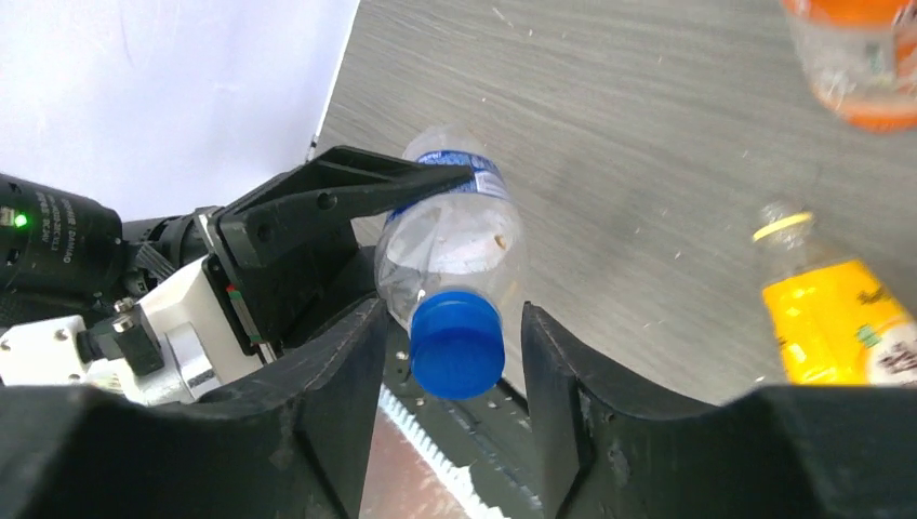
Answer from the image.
<question>Turn the picture upside down. Is the blue cap at (456, 332) now to the left or right of the orange bottle at (854, 35)?</question>
<answer>right</answer>
<question>Pulling the orange bottle at (854, 35) toward the side edge of the photo it's farthest from: left or right?</question>
<answer>left</answer>
<question>If y increases upward from the bottom of the image, is the y of the blue cap at (456, 332) minus the y of the orange bottle at (854, 35) positive or negative?</question>
<answer>negative</answer>
